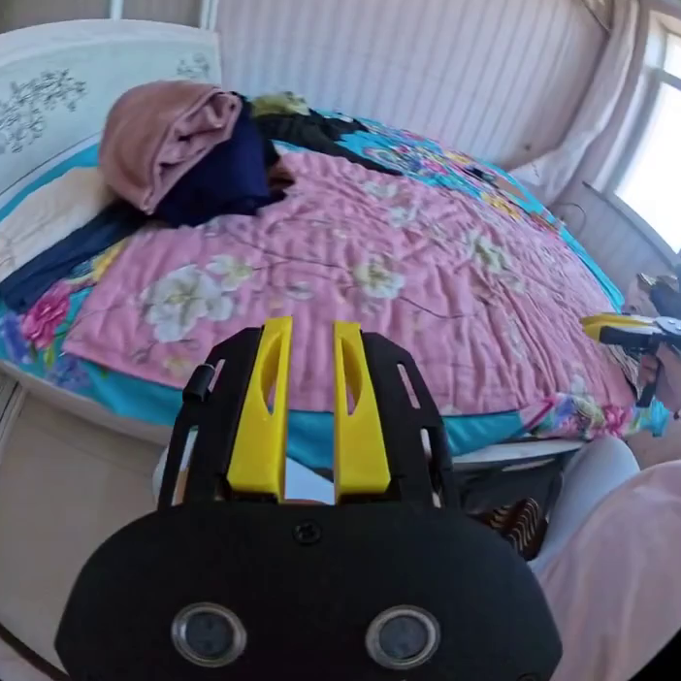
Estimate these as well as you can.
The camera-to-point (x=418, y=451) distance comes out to 7 centimeters.
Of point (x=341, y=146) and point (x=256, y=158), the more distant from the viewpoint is point (x=341, y=146).
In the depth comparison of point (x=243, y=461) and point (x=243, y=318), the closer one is point (x=243, y=461).
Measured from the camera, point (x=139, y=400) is 28 centimeters away.
